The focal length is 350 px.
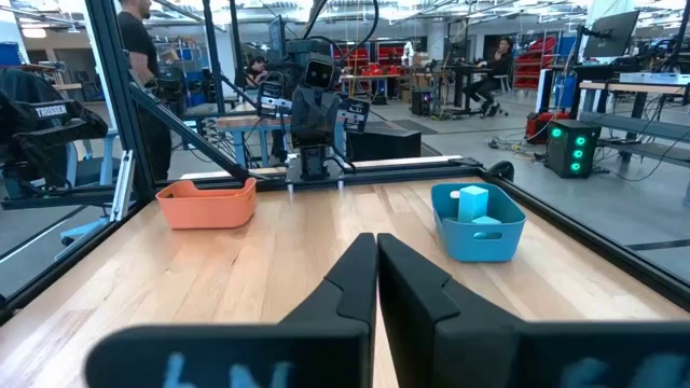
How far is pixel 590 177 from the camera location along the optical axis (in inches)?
129.58

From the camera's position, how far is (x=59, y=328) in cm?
36.4

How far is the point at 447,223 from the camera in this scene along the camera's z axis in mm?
447

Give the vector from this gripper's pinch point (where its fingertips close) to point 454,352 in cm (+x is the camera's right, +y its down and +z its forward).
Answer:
(0.7, 0.7, -5.6)

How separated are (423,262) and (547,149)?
4.30m

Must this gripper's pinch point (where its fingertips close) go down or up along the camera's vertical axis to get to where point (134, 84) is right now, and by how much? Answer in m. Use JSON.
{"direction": "up", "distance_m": 0.221}

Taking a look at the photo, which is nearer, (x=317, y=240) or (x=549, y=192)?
(x=317, y=240)

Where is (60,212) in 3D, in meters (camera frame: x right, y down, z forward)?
(-0.596, 0.047, 0.720)

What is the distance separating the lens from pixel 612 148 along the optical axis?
11.202 ft

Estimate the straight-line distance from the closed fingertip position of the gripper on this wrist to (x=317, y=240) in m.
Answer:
0.42

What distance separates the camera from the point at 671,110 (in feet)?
10.32

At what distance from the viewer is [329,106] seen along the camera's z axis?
58.6 cm

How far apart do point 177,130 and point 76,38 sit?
4664 mm

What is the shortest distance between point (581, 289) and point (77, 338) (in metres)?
0.54

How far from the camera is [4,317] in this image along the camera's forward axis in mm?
384

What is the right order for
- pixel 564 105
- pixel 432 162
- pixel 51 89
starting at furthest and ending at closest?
pixel 564 105 > pixel 51 89 > pixel 432 162

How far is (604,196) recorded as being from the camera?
2.85 metres

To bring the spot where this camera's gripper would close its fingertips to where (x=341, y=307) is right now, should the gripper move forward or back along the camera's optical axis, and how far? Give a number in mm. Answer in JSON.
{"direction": "back", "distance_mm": 48}

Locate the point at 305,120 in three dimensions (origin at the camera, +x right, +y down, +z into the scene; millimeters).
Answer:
(-67, -123, 604)

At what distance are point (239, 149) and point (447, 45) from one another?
424.6 cm

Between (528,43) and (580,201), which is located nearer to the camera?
(580,201)

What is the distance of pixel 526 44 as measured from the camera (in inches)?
197.63

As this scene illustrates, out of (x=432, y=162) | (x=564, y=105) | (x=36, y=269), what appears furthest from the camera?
(x=564, y=105)

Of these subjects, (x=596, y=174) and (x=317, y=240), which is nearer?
(x=317, y=240)

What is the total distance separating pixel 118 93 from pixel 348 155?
2290 mm

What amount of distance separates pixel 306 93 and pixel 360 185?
0.798 ft

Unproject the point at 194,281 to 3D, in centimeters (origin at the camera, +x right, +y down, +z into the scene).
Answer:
(-18.8, 11.5, 43.5)
